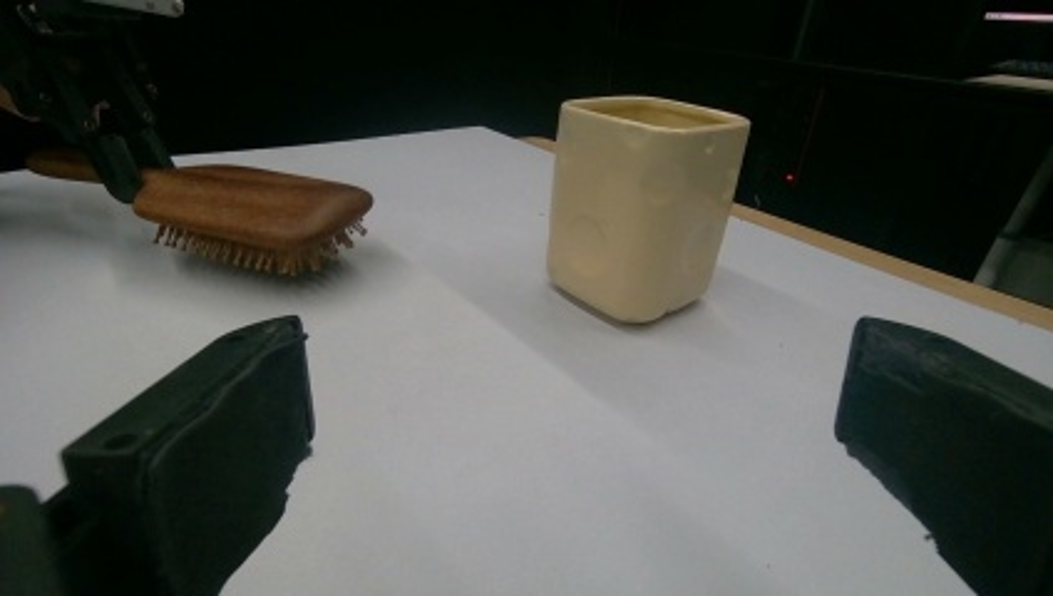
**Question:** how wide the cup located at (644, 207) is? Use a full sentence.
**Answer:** The width across the cup located at (644, 207) works out to 3.8 inches.

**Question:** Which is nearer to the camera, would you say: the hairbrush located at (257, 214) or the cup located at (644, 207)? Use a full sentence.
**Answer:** Of the cup located at (644, 207) and the hairbrush located at (257, 214), the one nearer the lens is the cup.

